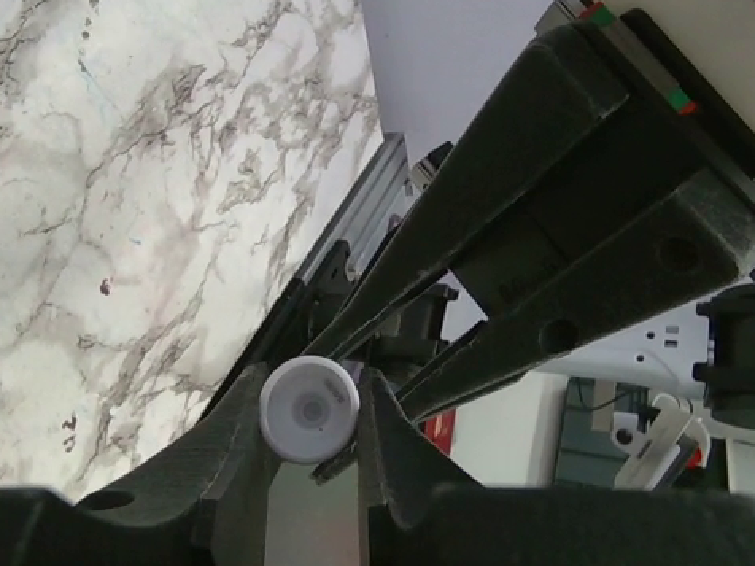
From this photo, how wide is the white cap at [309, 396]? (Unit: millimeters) 18 mm.
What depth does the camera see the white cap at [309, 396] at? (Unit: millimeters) 118 mm.
